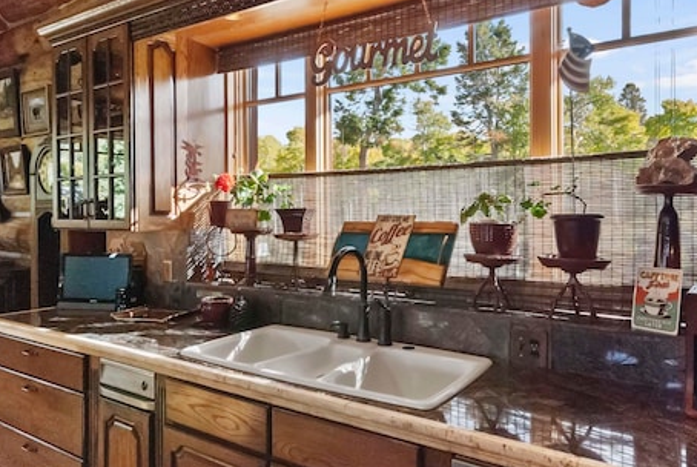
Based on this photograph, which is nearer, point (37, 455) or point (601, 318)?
point (601, 318)

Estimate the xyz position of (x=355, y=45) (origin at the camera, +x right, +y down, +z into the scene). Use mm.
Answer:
(31, -775, 2196)

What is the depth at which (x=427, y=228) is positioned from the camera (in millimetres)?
2039

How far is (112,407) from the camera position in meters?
2.01

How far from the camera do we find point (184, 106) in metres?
2.70

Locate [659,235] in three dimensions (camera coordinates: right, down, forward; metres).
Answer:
(0.88, 0.01, 1.47)

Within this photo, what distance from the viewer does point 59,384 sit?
7.29 feet

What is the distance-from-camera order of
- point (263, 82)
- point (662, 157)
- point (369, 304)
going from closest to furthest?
point (662, 157) < point (369, 304) < point (263, 82)

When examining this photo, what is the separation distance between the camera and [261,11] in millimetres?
2260

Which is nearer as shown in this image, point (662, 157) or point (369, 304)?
point (662, 157)

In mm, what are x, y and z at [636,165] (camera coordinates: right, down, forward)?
(903, -214, 1625)

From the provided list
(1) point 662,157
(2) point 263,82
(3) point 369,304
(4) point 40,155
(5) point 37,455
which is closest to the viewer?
(1) point 662,157

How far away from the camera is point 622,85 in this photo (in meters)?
1.70

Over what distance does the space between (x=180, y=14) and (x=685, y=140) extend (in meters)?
2.06

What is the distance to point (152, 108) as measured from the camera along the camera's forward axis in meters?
2.61

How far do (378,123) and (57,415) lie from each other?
179 centimetres

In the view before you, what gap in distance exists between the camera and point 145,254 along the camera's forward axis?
9.53 feet

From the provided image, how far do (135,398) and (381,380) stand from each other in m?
0.86

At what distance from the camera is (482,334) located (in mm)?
1738

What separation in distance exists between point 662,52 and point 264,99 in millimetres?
1817

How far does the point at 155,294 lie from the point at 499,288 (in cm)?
184

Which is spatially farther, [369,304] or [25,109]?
[25,109]

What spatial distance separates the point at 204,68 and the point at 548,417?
2.30 metres
